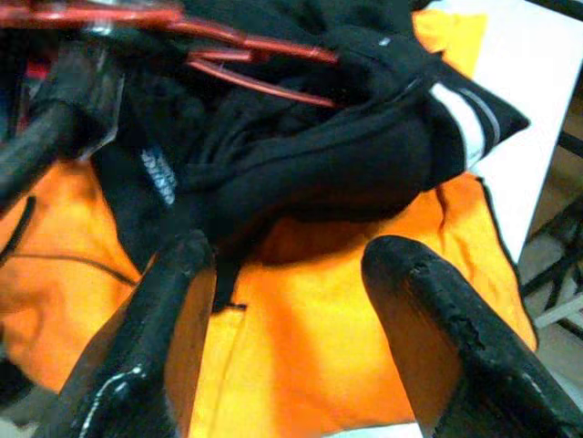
1. Which is closest to the camera between the point at [297, 208] and the point at [420, 415]?
the point at [420, 415]
2. How much distance lies between the point at [98, 334] and the point at [297, 208], point to point?
roughly 13.2 cm
3. How far back from the lens is the point at [98, 334]?
roughly 6.4 cm
4. what depth is the point at [404, 351] at
roughly 7.9 cm
5. From the camera's viewpoint, is the point at [444, 268] closer in than the point at [257, 128]? (yes/no)
yes
6. Is the point at [443, 340] less than 10 cm away from where the picture was taken? (yes/no)
yes
7. If you measured straight from the point at [257, 128] to the point at [404, 351] with a ruler, what would you get?
roughly 16.0 cm
